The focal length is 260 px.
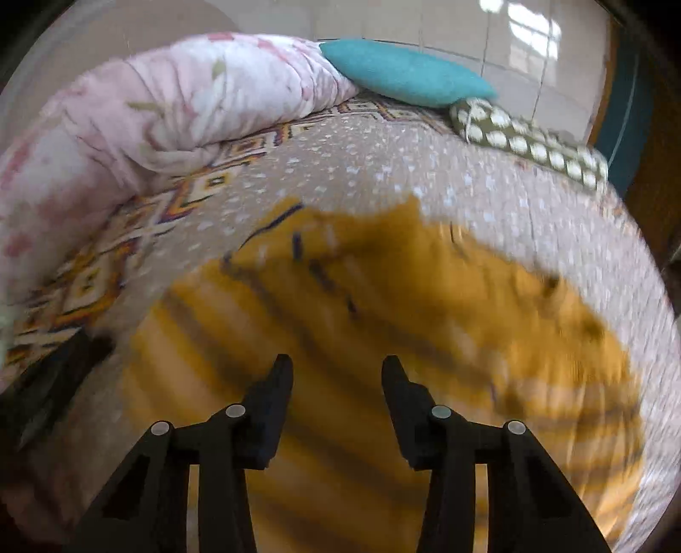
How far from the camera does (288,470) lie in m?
0.117

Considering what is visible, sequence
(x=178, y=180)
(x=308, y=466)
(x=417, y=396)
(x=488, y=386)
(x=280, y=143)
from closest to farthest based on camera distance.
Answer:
(x=417, y=396) → (x=308, y=466) → (x=488, y=386) → (x=178, y=180) → (x=280, y=143)

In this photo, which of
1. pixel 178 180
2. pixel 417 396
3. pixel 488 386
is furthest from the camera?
pixel 178 180

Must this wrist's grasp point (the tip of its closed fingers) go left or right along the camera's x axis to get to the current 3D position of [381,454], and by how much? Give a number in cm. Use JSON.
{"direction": "right", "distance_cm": 2.4}

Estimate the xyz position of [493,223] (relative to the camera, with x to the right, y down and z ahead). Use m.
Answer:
(0.192, -0.086, 0.270)

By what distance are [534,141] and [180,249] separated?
2.177ft

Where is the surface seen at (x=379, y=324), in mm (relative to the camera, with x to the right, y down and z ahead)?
(29, 20, 171)

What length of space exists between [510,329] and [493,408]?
0.062 meters

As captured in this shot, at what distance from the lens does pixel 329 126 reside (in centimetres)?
43.9

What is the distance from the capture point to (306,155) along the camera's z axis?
0.358 metres

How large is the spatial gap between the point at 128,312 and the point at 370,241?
0.241 m

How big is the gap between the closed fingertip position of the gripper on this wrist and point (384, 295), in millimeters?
73

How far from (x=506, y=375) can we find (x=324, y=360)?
0.122 metres

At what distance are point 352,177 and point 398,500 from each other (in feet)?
1.107

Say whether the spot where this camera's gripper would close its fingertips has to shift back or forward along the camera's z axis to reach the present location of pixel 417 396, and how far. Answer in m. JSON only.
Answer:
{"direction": "back", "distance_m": 0.047}

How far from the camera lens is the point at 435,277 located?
19.4 centimetres

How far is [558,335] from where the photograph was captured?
160 millimetres

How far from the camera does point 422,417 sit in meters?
0.073

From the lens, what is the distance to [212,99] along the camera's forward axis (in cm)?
29.8

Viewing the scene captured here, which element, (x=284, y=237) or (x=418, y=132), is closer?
(x=284, y=237)

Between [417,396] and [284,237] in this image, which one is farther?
[284,237]

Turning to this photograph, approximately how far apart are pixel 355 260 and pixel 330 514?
17.8cm

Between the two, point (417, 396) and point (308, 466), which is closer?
point (417, 396)

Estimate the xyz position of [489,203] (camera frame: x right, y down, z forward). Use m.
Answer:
(0.206, -0.120, 0.294)

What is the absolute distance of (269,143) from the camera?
417 mm

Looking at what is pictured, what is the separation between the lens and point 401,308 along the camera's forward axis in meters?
0.178

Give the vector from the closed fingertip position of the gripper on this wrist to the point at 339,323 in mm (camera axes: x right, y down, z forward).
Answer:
(1, -17, 41)
